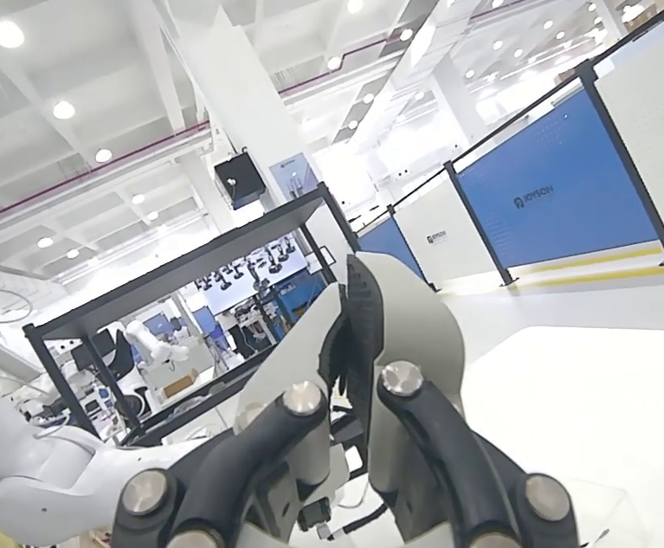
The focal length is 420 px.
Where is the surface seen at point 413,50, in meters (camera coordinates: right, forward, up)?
(0.881, 4.455, 2.510)

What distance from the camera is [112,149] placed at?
405.9 centimetres

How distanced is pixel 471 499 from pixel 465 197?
126.80 inches

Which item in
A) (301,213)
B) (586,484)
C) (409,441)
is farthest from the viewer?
(301,213)

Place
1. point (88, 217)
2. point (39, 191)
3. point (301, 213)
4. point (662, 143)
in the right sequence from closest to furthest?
point (301, 213) < point (662, 143) < point (39, 191) < point (88, 217)

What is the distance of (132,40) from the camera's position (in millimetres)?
3190

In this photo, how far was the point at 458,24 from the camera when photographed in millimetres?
4282

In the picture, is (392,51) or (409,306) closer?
(409,306)

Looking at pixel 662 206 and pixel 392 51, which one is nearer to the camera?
pixel 662 206

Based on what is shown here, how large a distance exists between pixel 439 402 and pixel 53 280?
5586mm

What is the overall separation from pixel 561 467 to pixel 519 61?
559.8cm

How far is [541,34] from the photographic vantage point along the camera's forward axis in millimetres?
4758

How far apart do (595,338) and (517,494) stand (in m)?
0.625

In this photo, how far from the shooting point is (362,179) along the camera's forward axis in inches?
187.72

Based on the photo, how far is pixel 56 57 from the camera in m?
2.988

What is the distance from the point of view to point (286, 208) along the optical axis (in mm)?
957

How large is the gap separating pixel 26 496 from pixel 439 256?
334.3 centimetres

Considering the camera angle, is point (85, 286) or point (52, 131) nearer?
point (52, 131)

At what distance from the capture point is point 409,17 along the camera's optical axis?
4468mm

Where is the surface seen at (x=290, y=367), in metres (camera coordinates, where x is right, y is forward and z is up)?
(-0.010, 0.097, -0.021)

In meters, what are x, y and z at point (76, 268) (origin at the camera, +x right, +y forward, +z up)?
(-2.819, 4.729, 0.065)

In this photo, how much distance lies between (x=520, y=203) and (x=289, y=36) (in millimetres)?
2737

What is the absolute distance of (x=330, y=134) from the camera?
4799 millimetres
